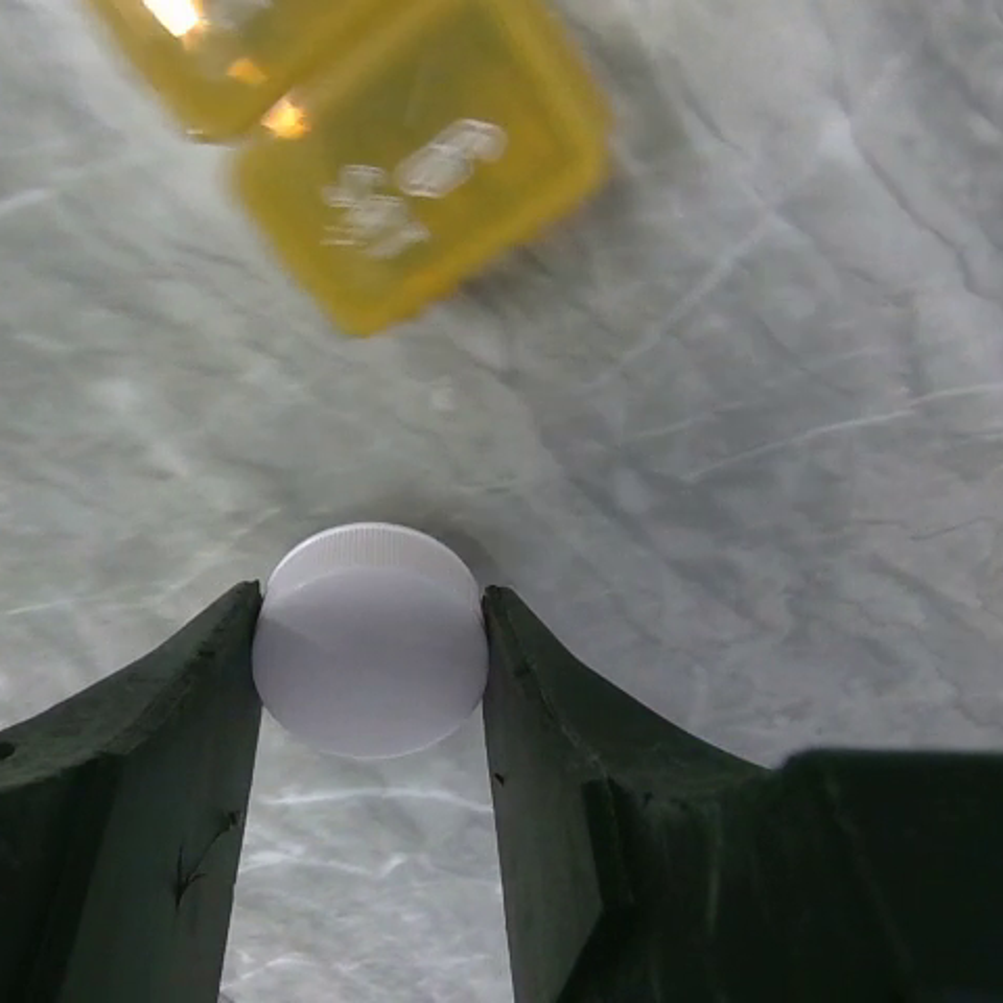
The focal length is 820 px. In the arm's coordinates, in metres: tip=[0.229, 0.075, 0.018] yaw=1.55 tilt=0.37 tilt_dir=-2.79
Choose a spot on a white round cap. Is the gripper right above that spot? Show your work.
White round cap: at (370, 648)
Where the gripper would land: (373, 598)
Offset right in the picture ~ 0.003 m
Offset up in the picture ~ 0.003 m
Picture right, in the arm's axes = (cos(yaw), sin(yaw)) = (cos(1.55), sin(1.55)) = (0.021, 1.000)
Picture up, in the arm's axes = (-sin(yaw), cos(yaw)) = (-1.000, 0.021)
Move = offset right * picture right + offset up * picture up = 0.003 * (0.021, 1.000) + 0.003 * (-1.000, 0.021) = (-0.003, 0.003) m
Target = tip + move = (0.229, 0.075) + (-0.003, 0.003) = (0.226, 0.078) m
Length of the move = sqrt((-0.003)**2 + 0.003**2) = 0.004 m
Lined up (within 0.02 m)? 0.004 < 0.02, so yes
